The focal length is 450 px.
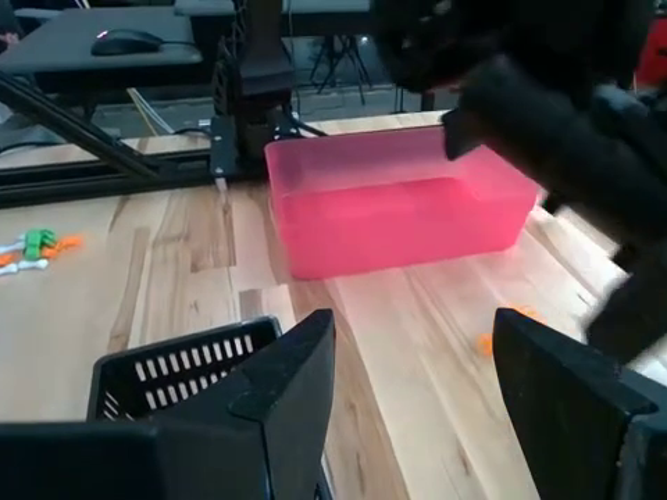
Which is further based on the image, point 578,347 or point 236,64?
point 236,64

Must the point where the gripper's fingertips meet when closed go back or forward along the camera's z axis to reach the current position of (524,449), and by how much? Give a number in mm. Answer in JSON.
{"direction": "back", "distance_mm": 22}

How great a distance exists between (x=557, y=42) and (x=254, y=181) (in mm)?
464

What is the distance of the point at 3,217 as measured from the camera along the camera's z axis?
545 millimetres

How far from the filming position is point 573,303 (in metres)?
0.39

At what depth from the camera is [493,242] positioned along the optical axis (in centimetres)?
44.4

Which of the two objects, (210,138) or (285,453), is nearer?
(285,453)

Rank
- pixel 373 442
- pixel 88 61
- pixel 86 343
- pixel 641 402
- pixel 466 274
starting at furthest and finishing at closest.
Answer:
pixel 88 61, pixel 466 274, pixel 86 343, pixel 373 442, pixel 641 402

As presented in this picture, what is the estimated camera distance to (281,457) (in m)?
0.07

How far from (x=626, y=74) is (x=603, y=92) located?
0.01 metres

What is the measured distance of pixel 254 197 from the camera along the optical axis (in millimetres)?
562

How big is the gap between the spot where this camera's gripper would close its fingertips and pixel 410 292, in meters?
0.31

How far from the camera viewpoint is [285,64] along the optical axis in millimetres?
510

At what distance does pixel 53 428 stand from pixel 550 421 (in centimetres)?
7.1

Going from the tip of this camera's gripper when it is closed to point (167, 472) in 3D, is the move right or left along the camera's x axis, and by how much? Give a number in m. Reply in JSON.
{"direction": "left", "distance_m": 0.035}

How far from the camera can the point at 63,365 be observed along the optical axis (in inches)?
14.22

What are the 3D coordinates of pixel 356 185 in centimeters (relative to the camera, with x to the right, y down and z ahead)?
(3.1, -8.2, 57.7)

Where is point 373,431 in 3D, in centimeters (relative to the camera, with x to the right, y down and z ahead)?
(2.7, 12.1, 29.9)

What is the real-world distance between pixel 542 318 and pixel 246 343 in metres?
0.25

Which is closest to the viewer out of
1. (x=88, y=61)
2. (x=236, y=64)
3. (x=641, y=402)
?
(x=641, y=402)

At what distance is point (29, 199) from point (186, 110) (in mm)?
2577

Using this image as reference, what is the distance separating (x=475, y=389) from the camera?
0.32 m

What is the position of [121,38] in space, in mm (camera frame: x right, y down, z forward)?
(-397, -400, 890)

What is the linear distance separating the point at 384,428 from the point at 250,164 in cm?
39.3

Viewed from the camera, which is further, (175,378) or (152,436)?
(175,378)

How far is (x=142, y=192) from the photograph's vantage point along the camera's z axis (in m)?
0.58

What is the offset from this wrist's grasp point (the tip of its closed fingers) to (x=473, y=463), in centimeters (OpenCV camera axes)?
(6.6, 11.6, 16.9)
